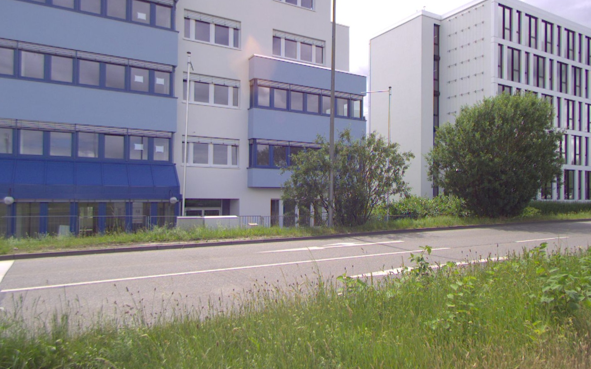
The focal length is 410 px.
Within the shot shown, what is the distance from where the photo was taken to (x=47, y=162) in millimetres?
19870

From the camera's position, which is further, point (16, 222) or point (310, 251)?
point (16, 222)

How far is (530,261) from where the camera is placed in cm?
450

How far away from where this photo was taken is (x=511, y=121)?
17.7 metres

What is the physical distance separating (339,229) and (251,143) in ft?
44.2

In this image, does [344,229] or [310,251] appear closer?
[310,251]

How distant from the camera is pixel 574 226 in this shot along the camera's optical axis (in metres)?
16.6

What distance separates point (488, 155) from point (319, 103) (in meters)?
12.5

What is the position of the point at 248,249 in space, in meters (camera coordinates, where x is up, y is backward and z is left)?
(-1.49, -9.72, 1.12)

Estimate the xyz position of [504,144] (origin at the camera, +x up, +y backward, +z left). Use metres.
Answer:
(1.65, -17.80, -9.04)

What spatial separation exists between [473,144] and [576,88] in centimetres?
3530

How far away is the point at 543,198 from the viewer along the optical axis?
128 feet

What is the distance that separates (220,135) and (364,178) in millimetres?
13263

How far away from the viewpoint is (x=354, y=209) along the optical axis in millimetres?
16349

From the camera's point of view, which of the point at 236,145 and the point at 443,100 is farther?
the point at 443,100

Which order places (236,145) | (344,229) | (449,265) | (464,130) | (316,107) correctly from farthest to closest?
(316,107) > (236,145) > (464,130) > (344,229) > (449,265)

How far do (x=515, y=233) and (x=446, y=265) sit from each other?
279 inches

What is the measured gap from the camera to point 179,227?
1234 centimetres

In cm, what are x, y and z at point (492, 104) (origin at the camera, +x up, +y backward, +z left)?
(347, -1857, -892)

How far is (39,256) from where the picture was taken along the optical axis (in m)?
8.77

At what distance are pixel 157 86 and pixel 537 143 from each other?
64.6 feet

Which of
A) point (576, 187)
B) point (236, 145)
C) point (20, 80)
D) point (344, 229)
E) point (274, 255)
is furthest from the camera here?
point (576, 187)

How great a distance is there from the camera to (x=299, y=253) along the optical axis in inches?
365
